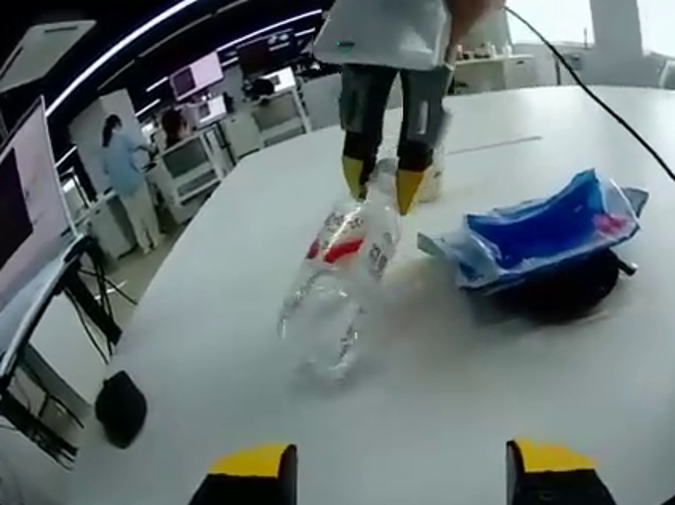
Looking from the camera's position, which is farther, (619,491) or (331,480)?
(331,480)

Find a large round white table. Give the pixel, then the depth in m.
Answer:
(408, 477), 0.159 m

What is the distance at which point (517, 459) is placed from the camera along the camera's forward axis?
7.4 cm

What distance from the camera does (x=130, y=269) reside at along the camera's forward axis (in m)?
3.18

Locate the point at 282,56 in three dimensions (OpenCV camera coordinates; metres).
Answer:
(-0.660, -2.039, 3.071)

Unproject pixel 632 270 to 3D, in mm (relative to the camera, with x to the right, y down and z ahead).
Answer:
(237, 7, 197)

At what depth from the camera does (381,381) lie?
224mm

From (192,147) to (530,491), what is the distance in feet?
9.88

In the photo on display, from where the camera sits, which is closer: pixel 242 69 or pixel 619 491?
pixel 619 491

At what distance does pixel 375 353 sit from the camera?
0.25 metres

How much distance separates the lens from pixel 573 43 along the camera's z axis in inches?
89.35

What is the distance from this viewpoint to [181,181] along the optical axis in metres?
2.72

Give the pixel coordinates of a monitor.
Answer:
[15, 197]

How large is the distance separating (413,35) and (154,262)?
3.35 meters

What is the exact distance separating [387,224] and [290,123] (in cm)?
271.5

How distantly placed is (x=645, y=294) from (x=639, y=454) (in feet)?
0.47

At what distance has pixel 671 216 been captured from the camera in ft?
0.80

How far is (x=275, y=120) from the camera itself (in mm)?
2696

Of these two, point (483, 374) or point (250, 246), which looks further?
point (250, 246)
